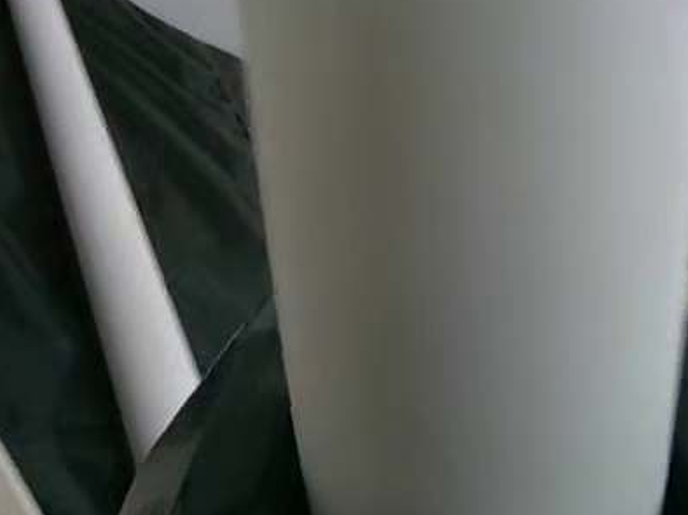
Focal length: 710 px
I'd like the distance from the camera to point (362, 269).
2.1 inches.
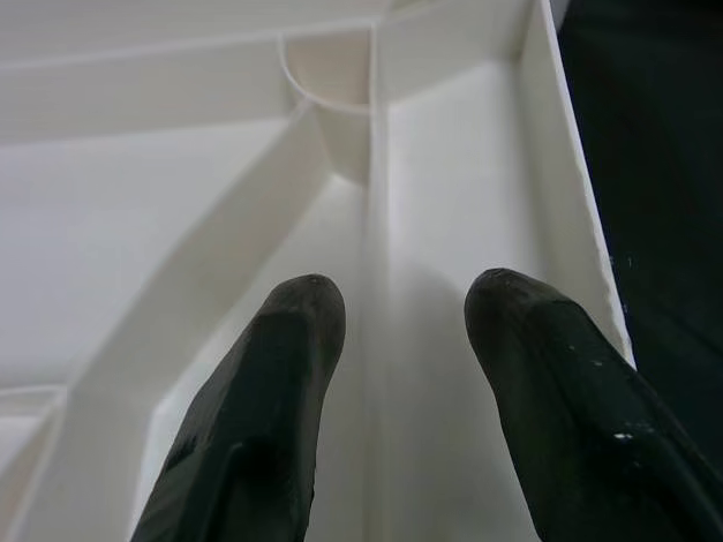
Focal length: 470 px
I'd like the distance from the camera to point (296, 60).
5.9 inches.
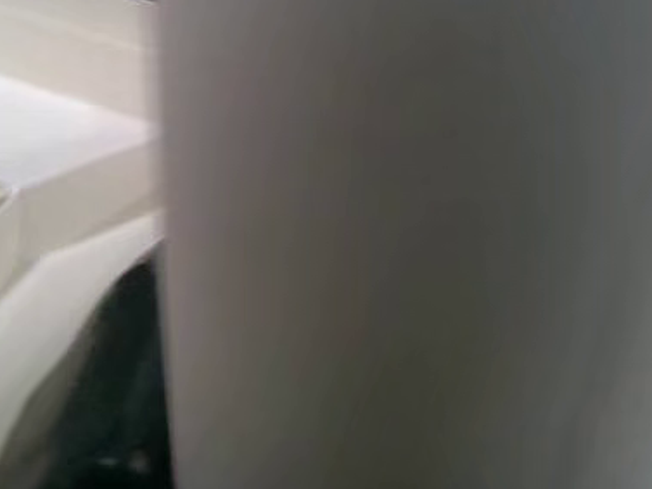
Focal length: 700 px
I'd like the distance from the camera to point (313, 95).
2.1 inches.
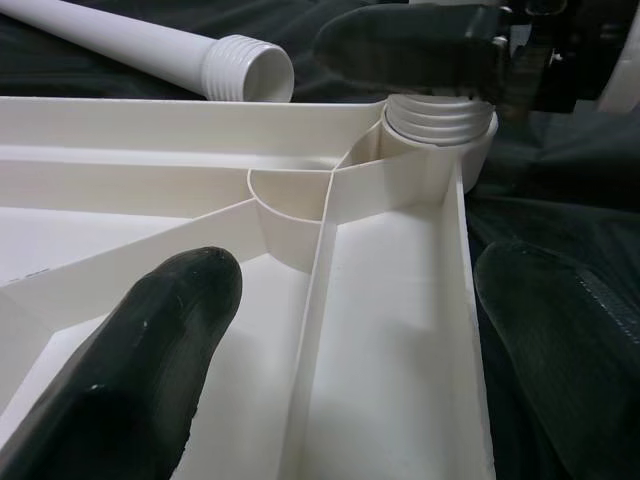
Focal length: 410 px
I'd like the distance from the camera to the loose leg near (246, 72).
9.2 inches.
